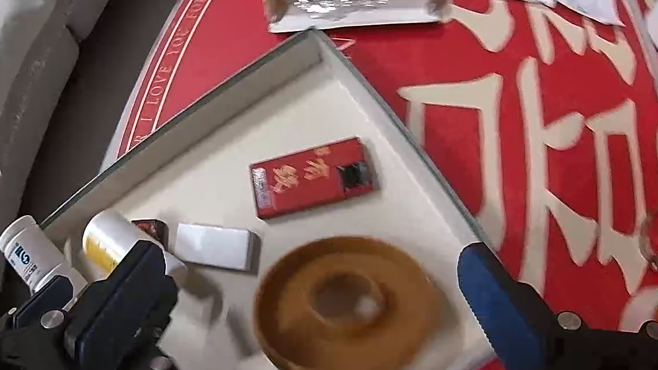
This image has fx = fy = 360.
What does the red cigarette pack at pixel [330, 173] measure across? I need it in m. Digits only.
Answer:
0.033
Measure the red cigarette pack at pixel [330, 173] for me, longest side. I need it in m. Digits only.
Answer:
0.068
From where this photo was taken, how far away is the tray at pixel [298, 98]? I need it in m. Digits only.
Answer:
0.234
